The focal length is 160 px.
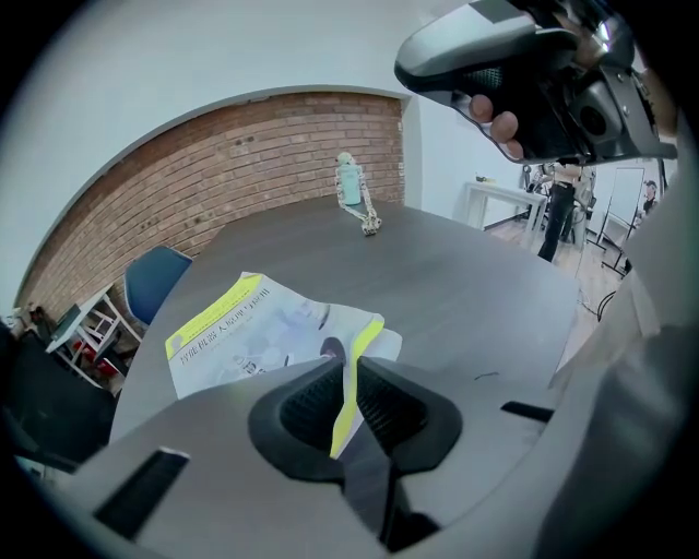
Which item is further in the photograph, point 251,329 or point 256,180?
point 256,180

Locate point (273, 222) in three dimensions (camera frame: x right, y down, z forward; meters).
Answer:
(-0.338, -0.237, 0.695)

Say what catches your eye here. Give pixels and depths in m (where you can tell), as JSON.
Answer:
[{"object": "bottle", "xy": [348, 181], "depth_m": 0.688}, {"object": "blue chair", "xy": [153, 278]}, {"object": "book", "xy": [252, 333], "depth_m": 0.183}, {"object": "yellow-edged cover", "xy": [369, 331]}, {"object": "dark table", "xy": [471, 272], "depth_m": 0.238}, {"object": "brick wall", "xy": [273, 154], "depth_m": 0.869}]

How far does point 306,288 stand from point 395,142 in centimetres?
147.0

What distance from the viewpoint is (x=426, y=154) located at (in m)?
1.054

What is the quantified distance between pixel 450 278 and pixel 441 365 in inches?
5.71

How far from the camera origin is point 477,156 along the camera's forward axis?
1.272 metres

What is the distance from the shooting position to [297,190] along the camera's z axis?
41.23 inches

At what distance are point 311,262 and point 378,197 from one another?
1206mm

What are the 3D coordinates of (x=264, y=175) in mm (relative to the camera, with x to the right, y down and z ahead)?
(-540, -643, 913)

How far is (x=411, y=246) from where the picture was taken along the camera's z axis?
1.109 ft

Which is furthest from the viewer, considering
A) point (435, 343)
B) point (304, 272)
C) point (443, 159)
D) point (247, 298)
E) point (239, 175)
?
point (443, 159)

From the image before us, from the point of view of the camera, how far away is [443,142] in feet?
3.432

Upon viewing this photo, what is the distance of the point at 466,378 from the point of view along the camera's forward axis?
0.389 feet

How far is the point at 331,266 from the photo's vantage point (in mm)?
308

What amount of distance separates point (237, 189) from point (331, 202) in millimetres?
639

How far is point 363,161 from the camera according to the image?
1112 millimetres

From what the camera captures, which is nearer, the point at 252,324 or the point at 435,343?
the point at 435,343
